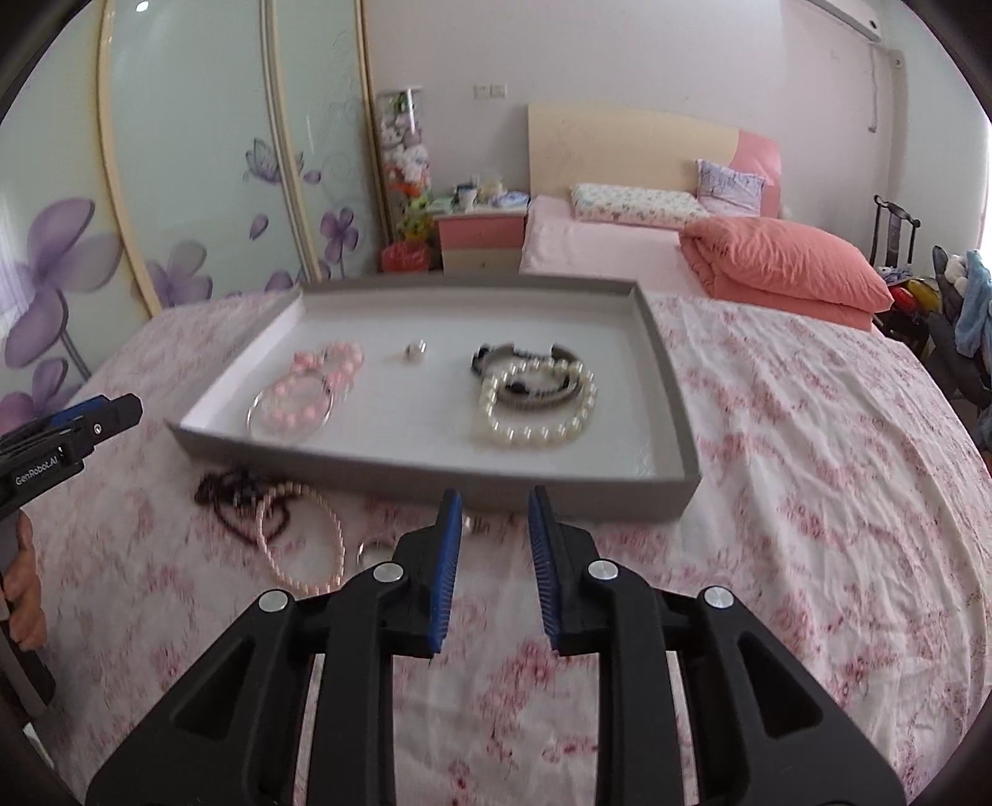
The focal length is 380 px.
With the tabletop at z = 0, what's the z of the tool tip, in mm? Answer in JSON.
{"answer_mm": 47}
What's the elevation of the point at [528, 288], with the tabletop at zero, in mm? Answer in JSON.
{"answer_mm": 22}
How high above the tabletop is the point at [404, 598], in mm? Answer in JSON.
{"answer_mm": 81}
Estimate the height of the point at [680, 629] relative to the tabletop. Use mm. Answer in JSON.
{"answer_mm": 81}
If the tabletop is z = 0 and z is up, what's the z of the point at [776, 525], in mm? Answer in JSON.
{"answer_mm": 0}
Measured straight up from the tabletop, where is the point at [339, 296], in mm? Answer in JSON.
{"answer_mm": 19}
